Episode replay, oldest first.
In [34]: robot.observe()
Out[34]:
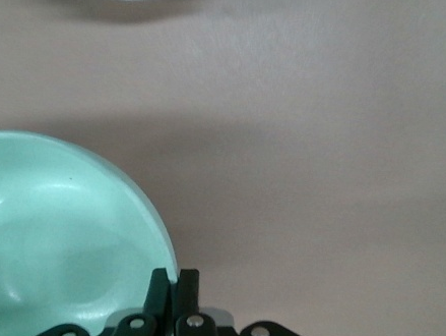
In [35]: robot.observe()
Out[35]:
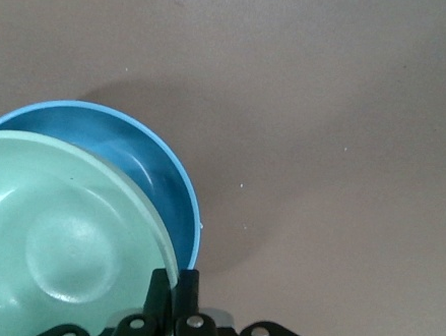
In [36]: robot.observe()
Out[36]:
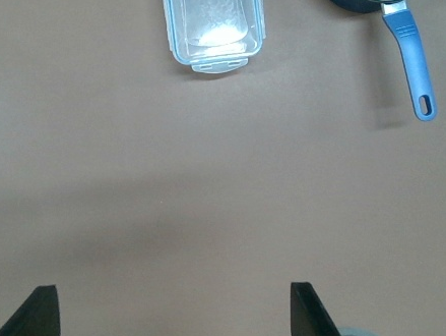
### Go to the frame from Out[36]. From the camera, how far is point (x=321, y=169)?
0.652 metres

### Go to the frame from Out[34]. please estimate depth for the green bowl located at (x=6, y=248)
0.216 metres

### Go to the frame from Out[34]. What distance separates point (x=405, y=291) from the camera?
0.289 metres

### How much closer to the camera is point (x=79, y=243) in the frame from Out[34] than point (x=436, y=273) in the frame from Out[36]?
0.460 metres

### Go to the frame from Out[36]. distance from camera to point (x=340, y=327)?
0.688 metres

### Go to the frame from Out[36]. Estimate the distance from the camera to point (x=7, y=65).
0.612 metres

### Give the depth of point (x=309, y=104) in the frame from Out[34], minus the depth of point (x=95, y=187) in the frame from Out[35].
0.074 metres

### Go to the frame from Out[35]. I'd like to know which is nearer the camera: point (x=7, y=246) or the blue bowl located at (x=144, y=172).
point (x=7, y=246)

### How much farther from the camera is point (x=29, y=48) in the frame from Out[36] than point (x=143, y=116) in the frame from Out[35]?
0.373 metres

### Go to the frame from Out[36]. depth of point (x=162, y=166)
0.642 metres

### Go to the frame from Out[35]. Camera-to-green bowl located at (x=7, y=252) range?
0.191 metres

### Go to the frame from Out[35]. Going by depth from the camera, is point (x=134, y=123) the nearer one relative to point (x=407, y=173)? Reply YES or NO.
YES

